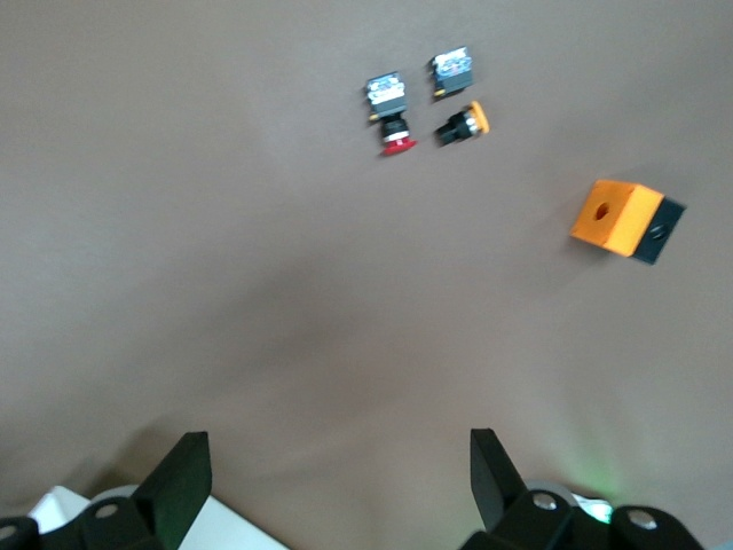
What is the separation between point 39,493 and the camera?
578mm

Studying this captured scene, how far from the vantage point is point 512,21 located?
1.538 ft

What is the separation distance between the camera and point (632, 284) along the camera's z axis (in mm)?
567

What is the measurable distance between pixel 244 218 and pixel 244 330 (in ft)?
0.453

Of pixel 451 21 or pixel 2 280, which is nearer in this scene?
pixel 451 21

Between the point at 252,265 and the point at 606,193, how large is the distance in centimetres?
41.5

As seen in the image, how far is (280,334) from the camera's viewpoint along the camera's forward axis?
1.792ft

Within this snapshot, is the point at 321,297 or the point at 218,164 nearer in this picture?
the point at 218,164

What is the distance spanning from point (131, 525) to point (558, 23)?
22.07 inches

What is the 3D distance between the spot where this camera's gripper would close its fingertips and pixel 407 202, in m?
0.384

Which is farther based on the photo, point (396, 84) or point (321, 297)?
point (321, 297)

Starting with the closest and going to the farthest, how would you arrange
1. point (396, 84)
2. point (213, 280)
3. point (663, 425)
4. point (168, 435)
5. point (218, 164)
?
1. point (396, 84)
2. point (218, 164)
3. point (213, 280)
4. point (168, 435)
5. point (663, 425)

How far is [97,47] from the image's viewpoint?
44.5 cm

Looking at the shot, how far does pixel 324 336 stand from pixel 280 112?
0.265 metres

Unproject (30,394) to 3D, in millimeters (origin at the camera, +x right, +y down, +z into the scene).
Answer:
(-416, 145, 539)

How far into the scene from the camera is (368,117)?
0.483 m

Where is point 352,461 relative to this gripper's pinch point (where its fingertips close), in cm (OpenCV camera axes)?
(-1.3, 19.4, 44.4)

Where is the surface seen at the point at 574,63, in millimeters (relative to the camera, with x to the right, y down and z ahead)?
(227, -236, 486)

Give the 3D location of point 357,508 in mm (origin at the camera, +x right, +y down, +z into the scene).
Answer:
(-16, 331, 630)

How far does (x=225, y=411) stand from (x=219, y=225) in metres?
0.243

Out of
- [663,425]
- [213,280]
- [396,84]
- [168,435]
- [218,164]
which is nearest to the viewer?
[396,84]

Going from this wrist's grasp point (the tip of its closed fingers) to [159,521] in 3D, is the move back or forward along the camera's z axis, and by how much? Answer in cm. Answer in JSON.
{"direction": "back", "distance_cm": 4.9}

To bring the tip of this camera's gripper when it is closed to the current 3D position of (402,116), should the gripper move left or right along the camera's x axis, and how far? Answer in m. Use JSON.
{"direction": "right", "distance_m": 0.048}

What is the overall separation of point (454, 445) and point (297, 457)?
216 millimetres

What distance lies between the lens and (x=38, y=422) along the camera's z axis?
0.550 metres

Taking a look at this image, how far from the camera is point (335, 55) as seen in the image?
0.464m

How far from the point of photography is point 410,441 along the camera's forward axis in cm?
60.7
